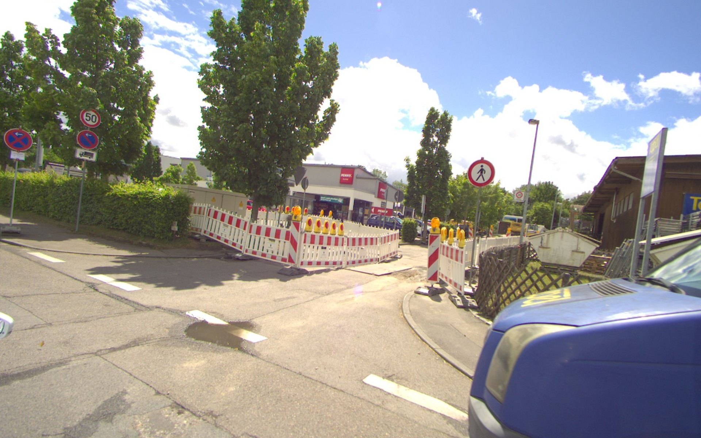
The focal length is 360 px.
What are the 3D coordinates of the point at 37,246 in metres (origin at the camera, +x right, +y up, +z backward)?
(-8.09, -0.43, -9.26)

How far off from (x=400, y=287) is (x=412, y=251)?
9.45 m

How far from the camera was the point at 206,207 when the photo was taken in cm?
1183

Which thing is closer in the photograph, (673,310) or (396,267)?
(673,310)

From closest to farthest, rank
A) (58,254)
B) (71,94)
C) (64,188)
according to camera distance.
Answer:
(58,254), (71,94), (64,188)

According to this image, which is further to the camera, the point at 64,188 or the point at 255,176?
the point at 64,188

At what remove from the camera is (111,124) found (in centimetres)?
1445

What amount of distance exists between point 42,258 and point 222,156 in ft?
20.9

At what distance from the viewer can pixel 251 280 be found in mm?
7849

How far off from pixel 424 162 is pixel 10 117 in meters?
23.5

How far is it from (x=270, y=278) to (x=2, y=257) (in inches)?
217

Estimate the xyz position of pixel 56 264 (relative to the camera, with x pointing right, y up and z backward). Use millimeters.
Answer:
(-6209, -718, -7577)

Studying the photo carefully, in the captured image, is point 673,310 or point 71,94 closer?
point 673,310

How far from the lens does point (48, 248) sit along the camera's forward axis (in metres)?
9.26

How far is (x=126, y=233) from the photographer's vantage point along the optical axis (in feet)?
38.6

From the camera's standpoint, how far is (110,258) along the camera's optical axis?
885 cm

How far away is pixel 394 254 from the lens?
568 inches

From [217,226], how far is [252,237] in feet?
9.24

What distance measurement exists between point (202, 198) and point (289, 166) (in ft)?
14.5

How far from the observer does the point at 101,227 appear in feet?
40.8

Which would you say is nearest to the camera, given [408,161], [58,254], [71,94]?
[58,254]

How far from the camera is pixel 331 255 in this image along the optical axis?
571 inches

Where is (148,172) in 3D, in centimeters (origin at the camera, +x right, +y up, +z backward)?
(-3678, 989, -6504)
